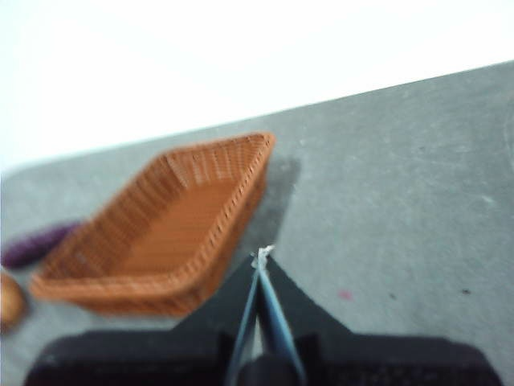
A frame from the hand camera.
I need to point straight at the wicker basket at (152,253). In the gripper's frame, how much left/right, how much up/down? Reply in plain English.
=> The alignment correction needed for the wicker basket at (152,253) in the end effector's frame is 0.132 m left and 0.155 m down.
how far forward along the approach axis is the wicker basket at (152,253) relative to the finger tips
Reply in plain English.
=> The forward offset of the wicker basket at (152,253) from the gripper's fingertips along the gripper's axis is 0.266 m.
